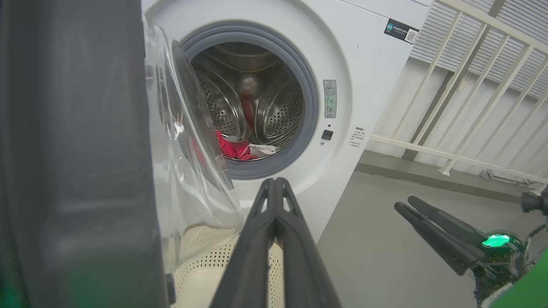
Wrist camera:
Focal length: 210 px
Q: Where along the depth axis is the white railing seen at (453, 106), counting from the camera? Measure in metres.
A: 1.413 metres.
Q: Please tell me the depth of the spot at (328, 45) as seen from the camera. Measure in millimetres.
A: 410 millimetres.
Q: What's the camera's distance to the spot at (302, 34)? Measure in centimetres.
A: 40.2 centimetres.
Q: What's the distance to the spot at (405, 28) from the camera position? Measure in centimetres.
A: 38.8 centimetres.
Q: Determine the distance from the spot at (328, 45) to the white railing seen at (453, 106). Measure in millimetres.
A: 1514 millimetres.
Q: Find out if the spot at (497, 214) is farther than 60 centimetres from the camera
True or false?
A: True.
